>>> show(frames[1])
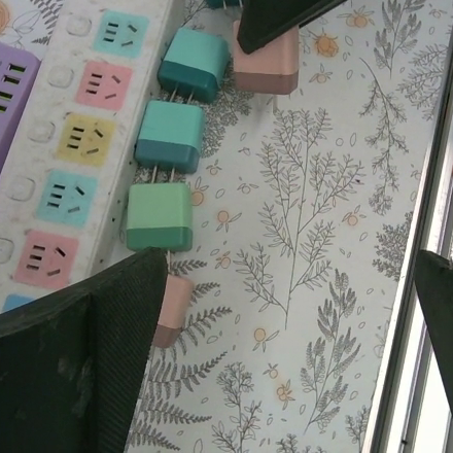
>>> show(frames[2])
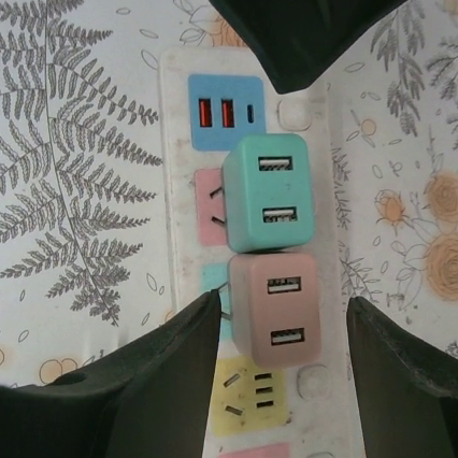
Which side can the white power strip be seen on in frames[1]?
left
